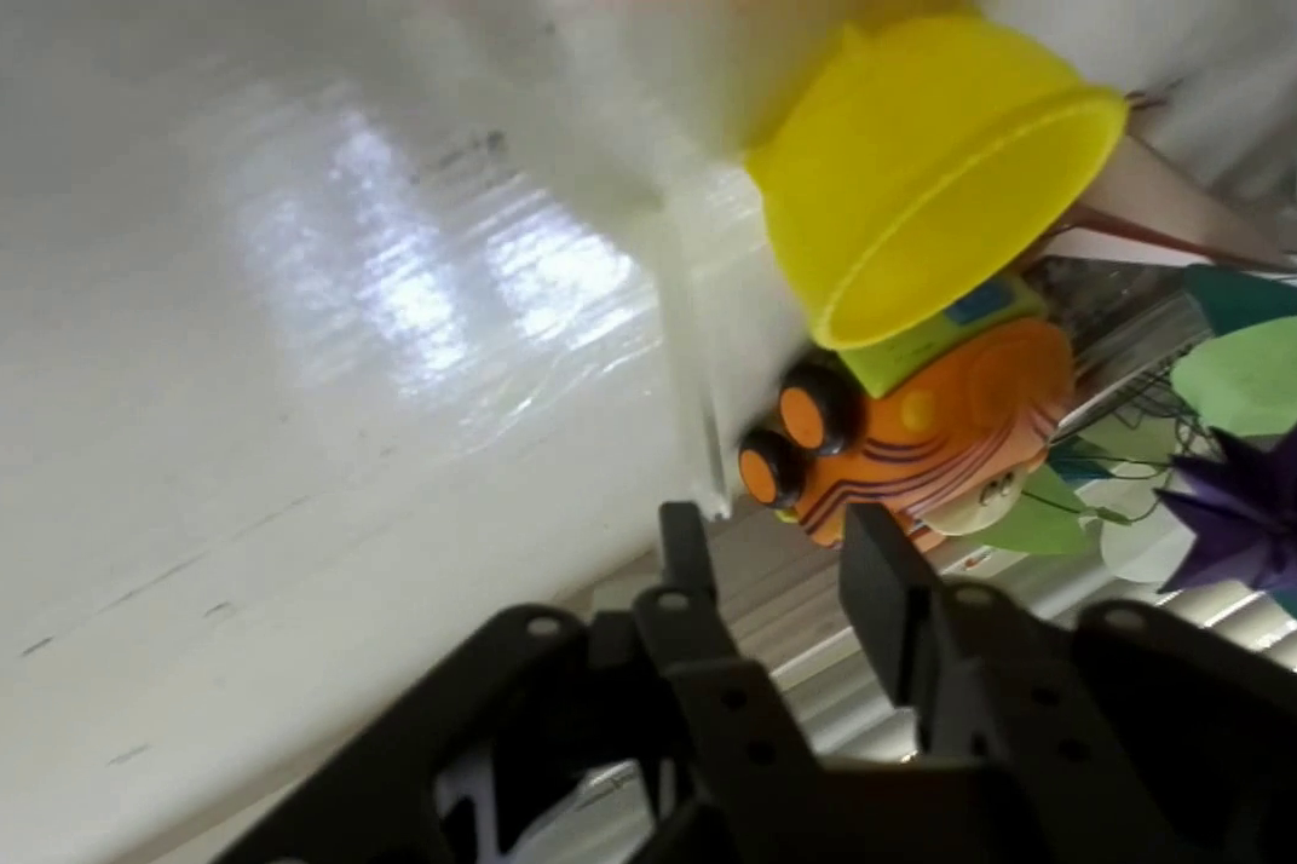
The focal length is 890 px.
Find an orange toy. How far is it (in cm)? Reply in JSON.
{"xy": [933, 449], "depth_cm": 25.9}
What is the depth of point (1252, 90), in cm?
27.8
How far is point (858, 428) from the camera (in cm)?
27.0
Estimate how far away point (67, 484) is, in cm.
13.4
